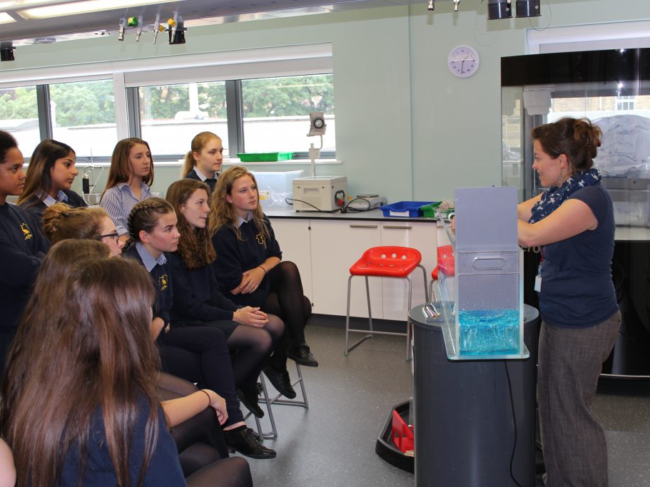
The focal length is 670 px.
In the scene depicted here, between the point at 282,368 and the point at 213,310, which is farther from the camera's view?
the point at 282,368

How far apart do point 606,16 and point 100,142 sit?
4683 millimetres

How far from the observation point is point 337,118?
17.6 feet

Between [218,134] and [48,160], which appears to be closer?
[48,160]

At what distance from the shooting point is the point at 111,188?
12.2ft

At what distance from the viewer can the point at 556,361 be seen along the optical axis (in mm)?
2480

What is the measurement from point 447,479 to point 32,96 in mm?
6139

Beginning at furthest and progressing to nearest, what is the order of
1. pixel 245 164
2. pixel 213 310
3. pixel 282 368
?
1. pixel 245 164
2. pixel 282 368
3. pixel 213 310

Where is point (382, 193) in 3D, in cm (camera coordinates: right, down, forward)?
(45, -39, 529)

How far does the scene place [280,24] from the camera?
5422mm

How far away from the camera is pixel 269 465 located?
309 centimetres

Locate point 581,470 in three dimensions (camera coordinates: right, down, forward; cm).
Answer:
(94, 83, 248)

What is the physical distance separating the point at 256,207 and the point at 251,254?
0.26 metres

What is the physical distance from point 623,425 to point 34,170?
3.17 metres

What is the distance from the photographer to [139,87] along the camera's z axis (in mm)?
6286

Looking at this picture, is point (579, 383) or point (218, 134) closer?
point (579, 383)

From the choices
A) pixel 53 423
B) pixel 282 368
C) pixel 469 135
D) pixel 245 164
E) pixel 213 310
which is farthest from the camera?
pixel 245 164

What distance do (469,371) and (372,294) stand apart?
2.53 metres

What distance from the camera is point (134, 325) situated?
137 cm

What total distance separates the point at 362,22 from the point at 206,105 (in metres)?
1.74

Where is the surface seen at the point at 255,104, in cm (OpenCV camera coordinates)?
(-61, -122, 592)

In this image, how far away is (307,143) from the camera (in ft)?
19.0

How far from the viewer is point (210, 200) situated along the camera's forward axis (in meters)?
3.58
